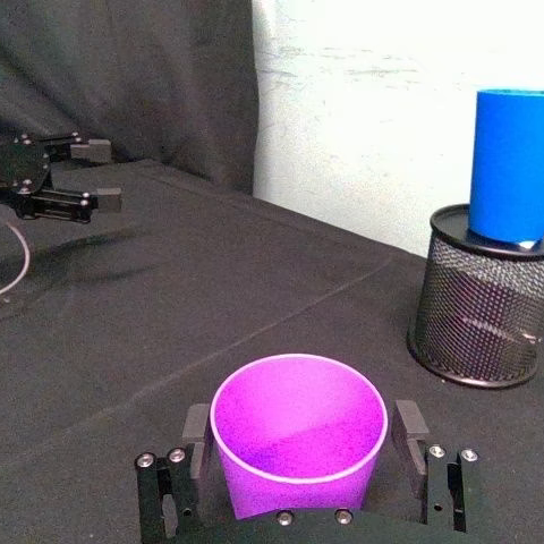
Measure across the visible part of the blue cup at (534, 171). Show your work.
Real span ≈ 8.4 cm
Opposite edges: (530, 241), (540, 91)
Apparent span = √((540 − 530)² + (241 − 91)²) = 150 px
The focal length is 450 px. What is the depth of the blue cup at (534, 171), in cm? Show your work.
Depth = focal length × real span / apparent span = 450 × 8.4 / 150 = 25.2 cm
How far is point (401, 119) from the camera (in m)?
0.746
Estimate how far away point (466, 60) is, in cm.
63.6
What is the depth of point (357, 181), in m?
0.861
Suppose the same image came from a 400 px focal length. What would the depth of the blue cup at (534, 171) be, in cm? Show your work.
Depth = focal length × real span / apparent span = 400 × 8.4 / 150 = 22.4 cm
